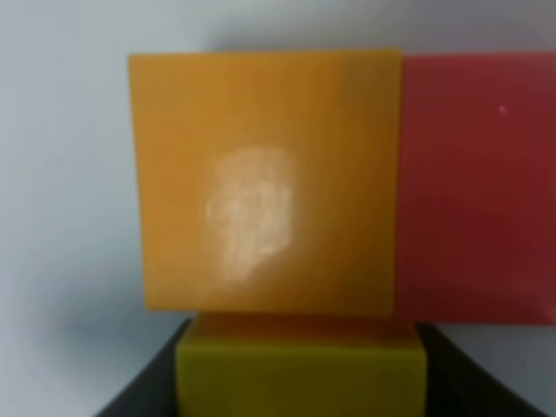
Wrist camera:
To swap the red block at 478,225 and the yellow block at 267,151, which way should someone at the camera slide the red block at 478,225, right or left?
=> left
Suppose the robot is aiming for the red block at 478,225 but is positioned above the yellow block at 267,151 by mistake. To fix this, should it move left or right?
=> right
